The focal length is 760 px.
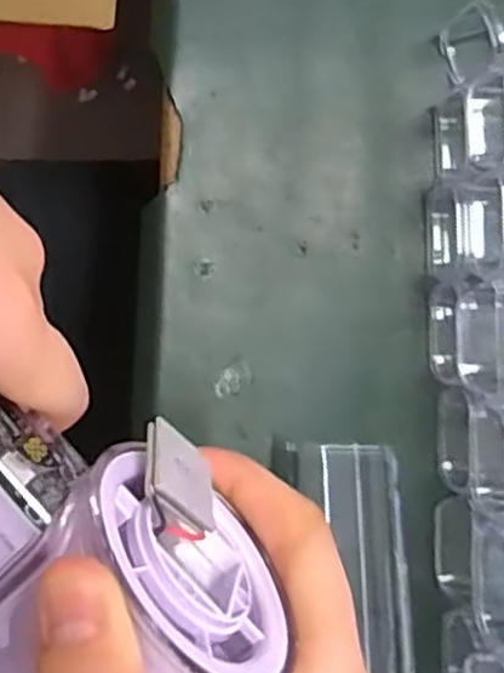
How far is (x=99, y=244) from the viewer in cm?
48.5

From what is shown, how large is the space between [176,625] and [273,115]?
226 millimetres

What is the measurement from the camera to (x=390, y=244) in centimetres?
33.4

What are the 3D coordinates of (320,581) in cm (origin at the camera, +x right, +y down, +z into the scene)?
(1.4, 5.4, 19.2)

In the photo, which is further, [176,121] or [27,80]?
[27,80]

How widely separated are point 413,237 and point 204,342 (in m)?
0.101

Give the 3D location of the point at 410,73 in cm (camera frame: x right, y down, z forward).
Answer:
(6.9, -11.7, 33.6)

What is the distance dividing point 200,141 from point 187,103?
18 mm

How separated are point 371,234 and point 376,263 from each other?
0.012 meters

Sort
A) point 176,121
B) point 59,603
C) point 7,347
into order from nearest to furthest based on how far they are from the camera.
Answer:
point 59,603
point 7,347
point 176,121

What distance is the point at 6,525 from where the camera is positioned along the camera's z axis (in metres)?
0.169

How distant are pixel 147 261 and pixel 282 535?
0.148m

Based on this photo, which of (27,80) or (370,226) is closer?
(370,226)

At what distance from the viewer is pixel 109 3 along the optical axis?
13.45 inches

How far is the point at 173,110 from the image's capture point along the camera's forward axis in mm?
316

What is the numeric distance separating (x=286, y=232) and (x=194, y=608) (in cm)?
19.0

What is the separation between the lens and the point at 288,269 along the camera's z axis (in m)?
0.326

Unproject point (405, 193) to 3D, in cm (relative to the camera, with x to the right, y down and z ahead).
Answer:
(6.4, -6.3, 33.6)

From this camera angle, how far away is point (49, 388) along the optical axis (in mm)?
179

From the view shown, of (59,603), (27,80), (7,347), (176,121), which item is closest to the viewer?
(59,603)

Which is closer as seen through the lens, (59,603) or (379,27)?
(59,603)

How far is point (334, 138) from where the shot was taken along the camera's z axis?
331 mm

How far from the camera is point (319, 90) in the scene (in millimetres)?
331
